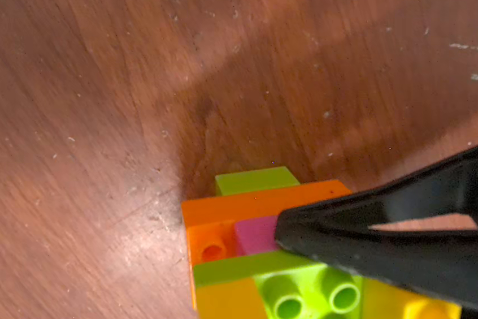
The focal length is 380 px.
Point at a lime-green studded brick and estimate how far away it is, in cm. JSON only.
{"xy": [263, 179], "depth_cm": 15.5}
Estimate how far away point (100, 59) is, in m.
0.137
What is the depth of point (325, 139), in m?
0.167
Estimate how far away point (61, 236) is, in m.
0.158
